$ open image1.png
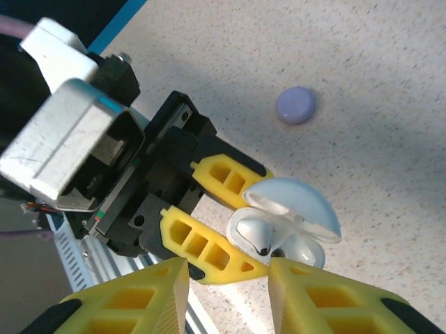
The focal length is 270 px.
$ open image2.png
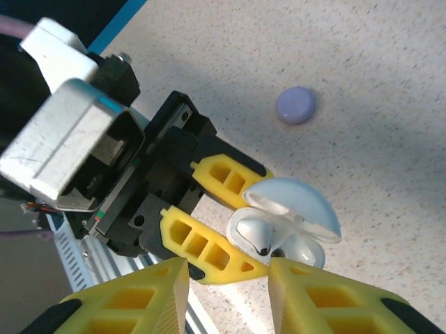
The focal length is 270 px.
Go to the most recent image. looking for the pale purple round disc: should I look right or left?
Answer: right
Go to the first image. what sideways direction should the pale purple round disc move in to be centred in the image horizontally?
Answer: left
